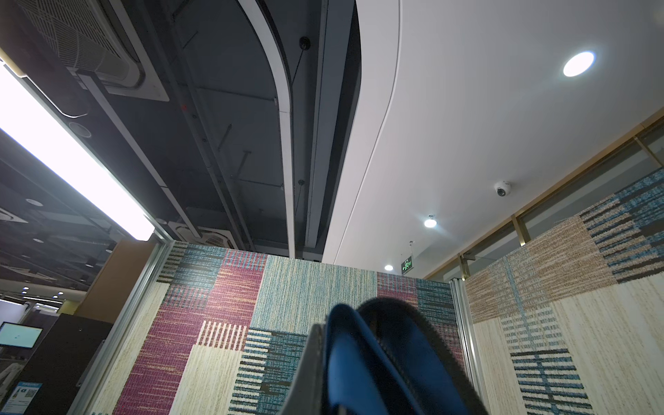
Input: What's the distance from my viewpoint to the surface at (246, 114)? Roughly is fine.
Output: About 2768 mm from the camera.
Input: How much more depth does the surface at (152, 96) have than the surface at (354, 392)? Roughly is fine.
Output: The surface at (152, 96) sits 1707 mm further back.
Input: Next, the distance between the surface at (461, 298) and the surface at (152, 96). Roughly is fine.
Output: My estimate is 2301 mm.
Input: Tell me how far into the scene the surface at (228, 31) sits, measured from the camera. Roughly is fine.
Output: Around 2101 mm.
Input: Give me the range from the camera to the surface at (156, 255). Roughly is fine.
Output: 758 mm, roughly.
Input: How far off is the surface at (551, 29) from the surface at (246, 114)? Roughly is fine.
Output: About 2633 mm.
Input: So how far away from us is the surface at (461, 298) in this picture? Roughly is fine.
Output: Somewhere near 795 mm.
